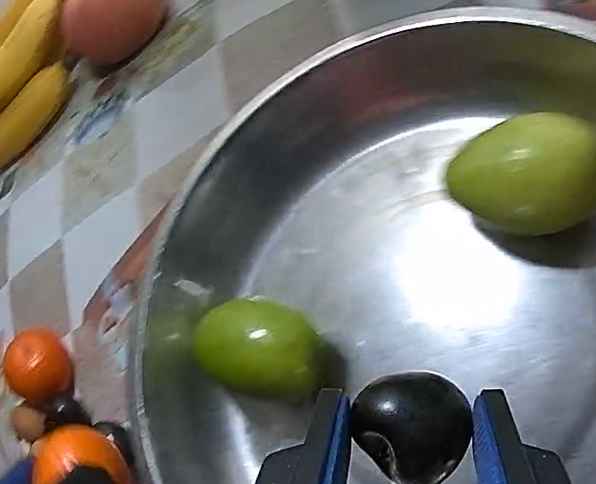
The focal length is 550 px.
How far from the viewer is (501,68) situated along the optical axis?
0.603 ft

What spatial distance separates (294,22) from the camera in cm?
27.6

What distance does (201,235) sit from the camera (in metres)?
0.224

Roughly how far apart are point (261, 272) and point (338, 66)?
89 mm

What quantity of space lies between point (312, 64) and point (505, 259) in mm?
107

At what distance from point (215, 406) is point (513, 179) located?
0.144 metres

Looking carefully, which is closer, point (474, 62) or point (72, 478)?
point (72, 478)

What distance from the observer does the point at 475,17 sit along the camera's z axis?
17.8 centimetres

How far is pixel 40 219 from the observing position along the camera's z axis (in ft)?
1.113

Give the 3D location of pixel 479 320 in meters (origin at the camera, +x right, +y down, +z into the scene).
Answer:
(0.061, 0.027, 0.176)

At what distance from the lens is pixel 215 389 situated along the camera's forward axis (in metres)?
0.216

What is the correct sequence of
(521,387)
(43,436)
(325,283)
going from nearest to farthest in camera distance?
1. (521,387)
2. (325,283)
3. (43,436)

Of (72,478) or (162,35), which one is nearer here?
(72,478)

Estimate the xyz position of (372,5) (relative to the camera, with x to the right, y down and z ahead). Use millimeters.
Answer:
(33, -119, 253)

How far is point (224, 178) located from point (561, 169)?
0.133 metres

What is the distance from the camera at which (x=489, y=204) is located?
16.1 cm

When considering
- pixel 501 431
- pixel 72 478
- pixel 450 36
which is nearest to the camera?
pixel 501 431

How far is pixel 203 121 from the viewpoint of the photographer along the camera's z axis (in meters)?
0.281

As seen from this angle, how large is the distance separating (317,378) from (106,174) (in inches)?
7.83

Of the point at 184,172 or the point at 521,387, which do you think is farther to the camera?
the point at 184,172

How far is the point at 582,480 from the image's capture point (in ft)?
0.458

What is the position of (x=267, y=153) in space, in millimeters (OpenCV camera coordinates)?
(-13, -36, 224)

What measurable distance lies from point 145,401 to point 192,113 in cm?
15.7
